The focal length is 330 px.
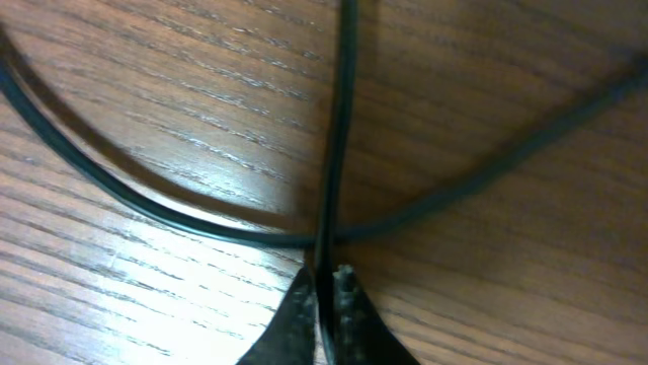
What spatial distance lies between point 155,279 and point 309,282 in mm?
50

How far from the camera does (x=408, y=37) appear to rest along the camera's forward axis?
0.083 meters

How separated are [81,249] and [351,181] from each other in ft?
0.277

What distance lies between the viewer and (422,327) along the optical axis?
10.3cm

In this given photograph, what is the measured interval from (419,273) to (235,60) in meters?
0.080

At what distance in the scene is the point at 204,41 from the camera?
0.084 m

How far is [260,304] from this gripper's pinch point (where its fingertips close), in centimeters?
2.0

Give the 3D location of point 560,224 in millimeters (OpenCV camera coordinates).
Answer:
(69, 13, 94)

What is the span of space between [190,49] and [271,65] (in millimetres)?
21

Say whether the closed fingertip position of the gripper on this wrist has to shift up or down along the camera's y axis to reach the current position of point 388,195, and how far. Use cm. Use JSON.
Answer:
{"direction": "up", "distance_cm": 3.1}

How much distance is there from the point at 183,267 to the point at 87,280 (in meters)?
0.031

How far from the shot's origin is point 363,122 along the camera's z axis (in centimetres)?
8.8

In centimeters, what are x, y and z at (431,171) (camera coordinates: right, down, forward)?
(3.1, -0.2, 9.1)

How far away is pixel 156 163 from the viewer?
9.2 centimetres

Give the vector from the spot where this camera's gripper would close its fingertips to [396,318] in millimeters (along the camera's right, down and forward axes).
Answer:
(24, 8, 8)

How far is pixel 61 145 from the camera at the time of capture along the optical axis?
0.090 m

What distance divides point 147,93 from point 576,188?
121 mm

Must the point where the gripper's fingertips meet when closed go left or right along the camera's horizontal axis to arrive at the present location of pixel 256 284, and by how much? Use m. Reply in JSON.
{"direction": "left", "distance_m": 0.020}

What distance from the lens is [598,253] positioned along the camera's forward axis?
96mm

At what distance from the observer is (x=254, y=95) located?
0.087m

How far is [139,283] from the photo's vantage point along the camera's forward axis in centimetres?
10.1

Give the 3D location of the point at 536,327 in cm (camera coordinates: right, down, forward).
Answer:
(6.8, 4.6, 10.2)
